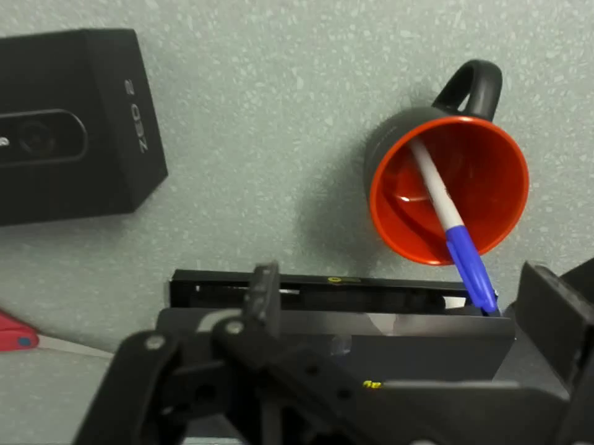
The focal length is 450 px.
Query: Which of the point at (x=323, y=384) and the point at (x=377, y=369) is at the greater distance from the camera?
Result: The point at (x=377, y=369) sits farther back.
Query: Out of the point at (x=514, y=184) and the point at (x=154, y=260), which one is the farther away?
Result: The point at (x=154, y=260) is the farther one.
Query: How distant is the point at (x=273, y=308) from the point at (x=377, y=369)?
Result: Just about 21.9 cm.
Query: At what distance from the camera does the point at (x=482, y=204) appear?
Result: Around 28.6 cm.
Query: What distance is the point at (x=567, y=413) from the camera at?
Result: About 7.6 cm from the camera.
